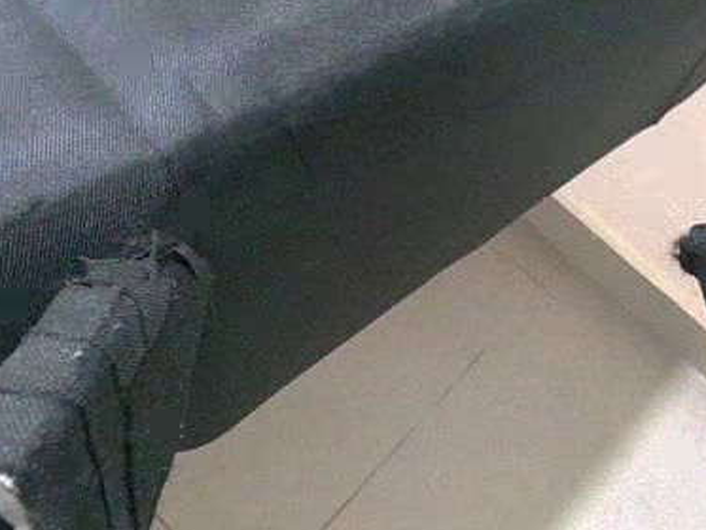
Compare pixel column 156, row 173 with pixel column 398, row 525: which one is closer to the camera? Reply in plain English.
Of pixel column 156, row 173 and pixel column 398, row 525, the lower depth value goes to pixel column 156, row 173.
In this picture, how far from the camera is pixel column 70, row 301 (centimeters)? Reply in plain English.
The z-distance from the camera to pixel column 70, row 301 is 8.0 cm.
Is pixel column 101, row 434 more in the foreground than pixel column 33, row 8? Reply YES or NO.
YES.
